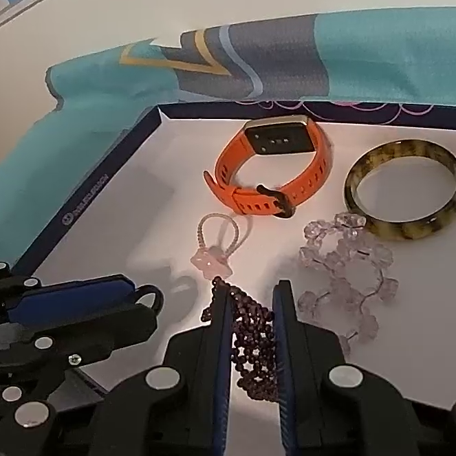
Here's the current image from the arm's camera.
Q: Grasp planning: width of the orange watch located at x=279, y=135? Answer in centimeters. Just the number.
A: 6.8
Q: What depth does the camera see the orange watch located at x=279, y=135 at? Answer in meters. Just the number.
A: 0.249
